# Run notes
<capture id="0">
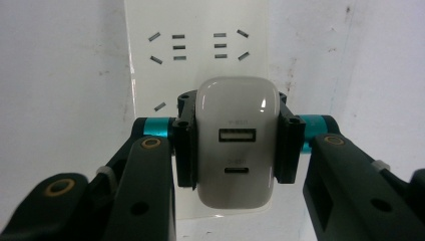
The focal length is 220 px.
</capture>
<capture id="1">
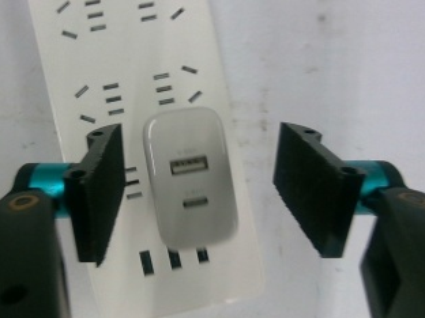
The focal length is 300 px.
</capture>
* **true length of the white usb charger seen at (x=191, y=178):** 6.8 cm
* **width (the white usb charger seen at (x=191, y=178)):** 3.8 cm
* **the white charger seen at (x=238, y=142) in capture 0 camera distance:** 9.4 cm
